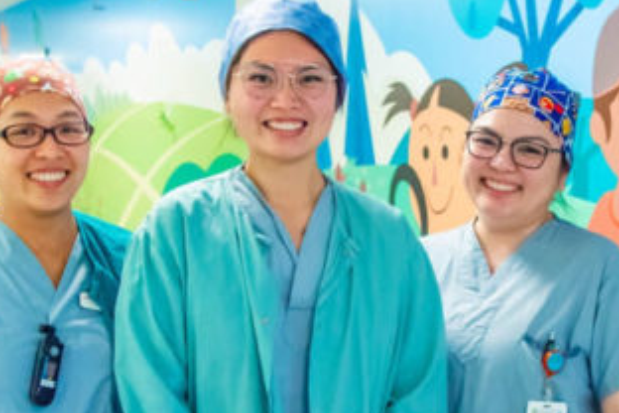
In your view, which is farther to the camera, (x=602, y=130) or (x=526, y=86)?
(x=602, y=130)

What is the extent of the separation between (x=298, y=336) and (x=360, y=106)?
2.47m

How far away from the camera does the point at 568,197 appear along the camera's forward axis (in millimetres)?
2911

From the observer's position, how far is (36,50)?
24.6ft

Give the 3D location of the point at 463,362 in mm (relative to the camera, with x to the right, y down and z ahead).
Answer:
(268, 271, 1819)

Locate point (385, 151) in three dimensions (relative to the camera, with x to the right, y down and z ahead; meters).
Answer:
(0.28, -0.20, 3.81)

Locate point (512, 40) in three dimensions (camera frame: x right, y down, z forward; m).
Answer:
(0.61, -0.49, 3.14)

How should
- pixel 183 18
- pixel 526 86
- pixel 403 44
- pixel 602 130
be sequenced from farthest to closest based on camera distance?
pixel 183 18
pixel 403 44
pixel 602 130
pixel 526 86

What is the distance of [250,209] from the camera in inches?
64.0

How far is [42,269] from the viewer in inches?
70.6

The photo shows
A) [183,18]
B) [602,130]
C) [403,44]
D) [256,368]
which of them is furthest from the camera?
[183,18]

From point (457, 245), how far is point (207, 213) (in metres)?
0.57

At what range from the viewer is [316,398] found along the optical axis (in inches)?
60.8

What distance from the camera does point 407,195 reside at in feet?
12.1

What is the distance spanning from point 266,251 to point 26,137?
50 cm

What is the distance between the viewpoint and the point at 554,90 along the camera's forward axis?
1.88 meters

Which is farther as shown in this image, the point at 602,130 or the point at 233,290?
the point at 602,130

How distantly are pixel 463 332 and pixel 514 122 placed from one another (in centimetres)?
38

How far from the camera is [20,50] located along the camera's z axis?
7.79 metres

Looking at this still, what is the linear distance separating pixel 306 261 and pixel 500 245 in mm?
471

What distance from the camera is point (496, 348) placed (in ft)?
5.87

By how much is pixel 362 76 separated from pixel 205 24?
1.38 m

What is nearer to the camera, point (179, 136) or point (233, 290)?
point (233, 290)
